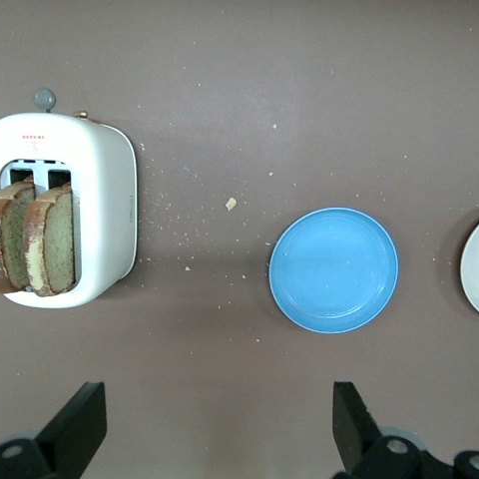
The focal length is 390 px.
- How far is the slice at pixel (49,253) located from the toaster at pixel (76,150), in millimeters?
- My estimate is 120 millimeters.
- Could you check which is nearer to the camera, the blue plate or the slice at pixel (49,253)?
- Pretty sure it's the slice.
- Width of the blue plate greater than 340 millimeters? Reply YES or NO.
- NO
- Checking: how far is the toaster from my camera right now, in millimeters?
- Depth: 420 millimeters.
